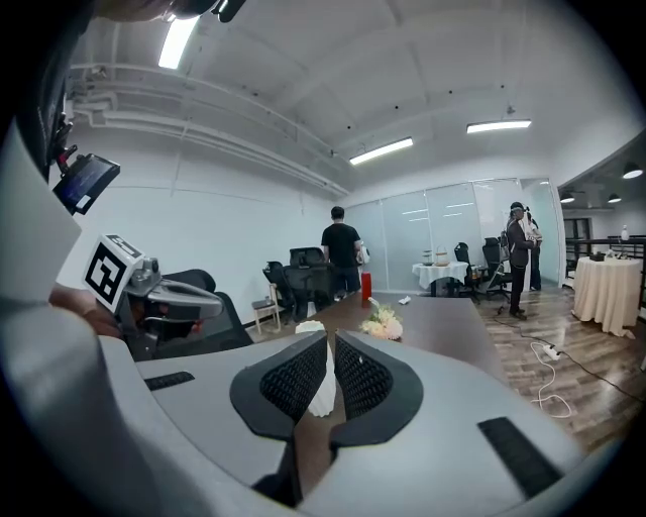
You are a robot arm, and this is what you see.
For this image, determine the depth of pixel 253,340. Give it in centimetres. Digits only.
182.6
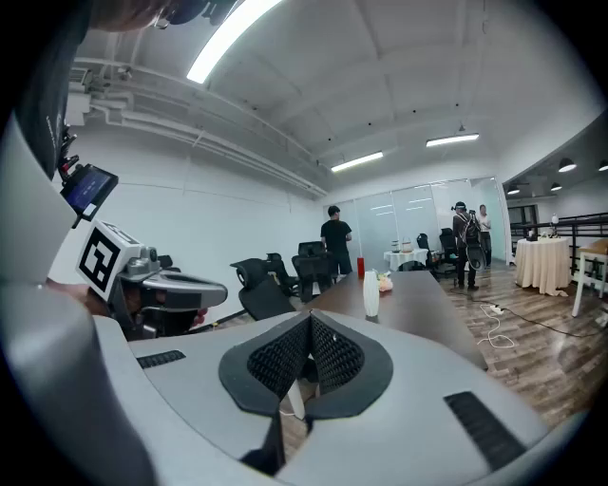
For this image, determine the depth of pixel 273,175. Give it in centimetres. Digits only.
289.4
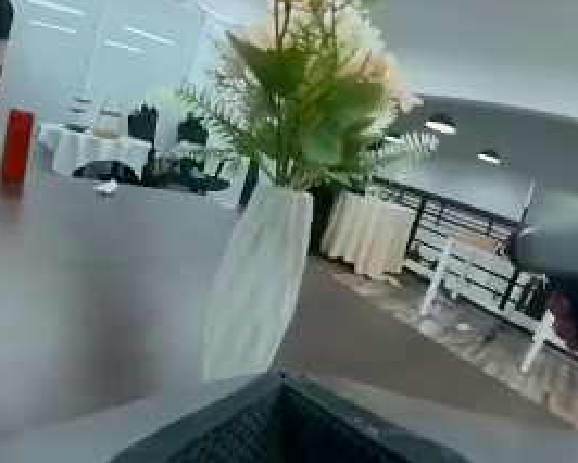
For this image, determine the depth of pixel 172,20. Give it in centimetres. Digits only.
310.3
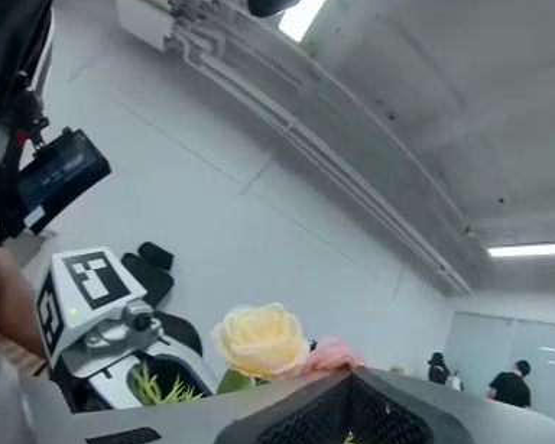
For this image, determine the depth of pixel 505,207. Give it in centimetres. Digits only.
197.3
